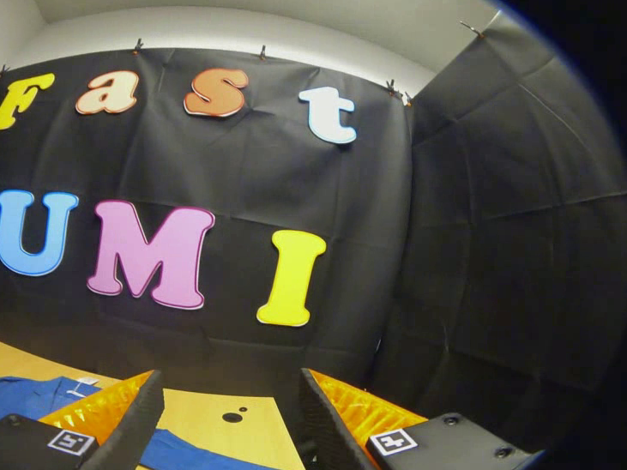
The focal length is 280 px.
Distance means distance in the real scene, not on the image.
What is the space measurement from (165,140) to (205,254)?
40.4 cm

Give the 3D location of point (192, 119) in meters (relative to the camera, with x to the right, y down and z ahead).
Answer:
(-0.338, -0.414, 0.717)

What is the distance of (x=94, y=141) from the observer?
1.955ft

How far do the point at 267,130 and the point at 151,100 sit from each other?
392 millimetres

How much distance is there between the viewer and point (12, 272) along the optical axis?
448 mm

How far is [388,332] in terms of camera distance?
0.867 m

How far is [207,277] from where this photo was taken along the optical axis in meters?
0.702

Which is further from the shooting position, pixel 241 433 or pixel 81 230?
pixel 81 230

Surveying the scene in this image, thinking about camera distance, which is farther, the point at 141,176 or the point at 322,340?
the point at 322,340

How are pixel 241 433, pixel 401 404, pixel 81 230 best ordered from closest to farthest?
pixel 241 433
pixel 81 230
pixel 401 404

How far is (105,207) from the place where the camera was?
59.9cm

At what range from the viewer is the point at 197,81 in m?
0.736

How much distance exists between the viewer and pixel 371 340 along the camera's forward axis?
871 mm

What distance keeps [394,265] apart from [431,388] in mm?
469

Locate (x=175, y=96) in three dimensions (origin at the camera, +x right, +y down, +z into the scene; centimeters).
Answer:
(-39.7, -52.8, 70.4)

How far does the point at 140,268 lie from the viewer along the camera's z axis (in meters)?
0.630

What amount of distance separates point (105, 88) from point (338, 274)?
1069 millimetres

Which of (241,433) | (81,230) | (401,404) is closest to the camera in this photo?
(241,433)

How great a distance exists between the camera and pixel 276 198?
2.595 ft

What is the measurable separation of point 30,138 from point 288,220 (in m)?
0.942

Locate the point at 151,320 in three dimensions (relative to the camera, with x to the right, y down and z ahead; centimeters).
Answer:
(-44.5, 27.6, 63.9)

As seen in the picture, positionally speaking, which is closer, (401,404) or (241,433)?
(241,433)

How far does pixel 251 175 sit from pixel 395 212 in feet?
1.665
